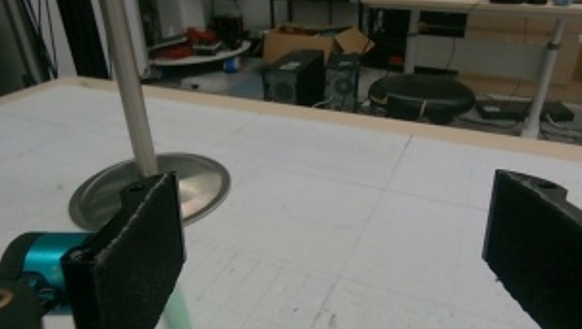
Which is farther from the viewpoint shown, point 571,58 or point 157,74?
point 157,74

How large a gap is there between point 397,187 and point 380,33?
255.2 cm

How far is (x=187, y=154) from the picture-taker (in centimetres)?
45.4

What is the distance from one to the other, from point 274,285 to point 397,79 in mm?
1134

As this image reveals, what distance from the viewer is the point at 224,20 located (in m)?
3.54

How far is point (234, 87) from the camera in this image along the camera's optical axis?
9.350 ft

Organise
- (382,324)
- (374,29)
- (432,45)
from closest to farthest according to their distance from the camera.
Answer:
(382,324), (432,45), (374,29)

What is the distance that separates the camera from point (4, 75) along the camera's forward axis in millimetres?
2192

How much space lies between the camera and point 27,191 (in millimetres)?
405

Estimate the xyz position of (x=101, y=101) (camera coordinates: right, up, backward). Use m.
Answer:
(-0.290, 0.097, -0.639)

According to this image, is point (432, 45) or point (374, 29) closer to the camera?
point (432, 45)

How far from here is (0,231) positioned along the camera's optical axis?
1.136 ft

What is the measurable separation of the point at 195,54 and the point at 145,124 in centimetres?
289.2

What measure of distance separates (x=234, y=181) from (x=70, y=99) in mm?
394

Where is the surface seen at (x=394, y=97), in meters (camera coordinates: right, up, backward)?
(0.286, 0.186, -1.170)

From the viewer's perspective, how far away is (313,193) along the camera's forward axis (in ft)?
1.26

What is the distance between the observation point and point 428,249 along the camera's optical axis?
309 mm

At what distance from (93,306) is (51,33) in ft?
5.61

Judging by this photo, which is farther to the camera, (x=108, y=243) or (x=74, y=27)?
(x=74, y=27)

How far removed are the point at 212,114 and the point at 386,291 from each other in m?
0.37

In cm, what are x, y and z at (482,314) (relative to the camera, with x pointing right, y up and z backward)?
(11.8, -9.2, -25.2)

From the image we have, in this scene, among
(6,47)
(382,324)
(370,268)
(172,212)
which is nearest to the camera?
(172,212)

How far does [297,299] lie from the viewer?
0.27m
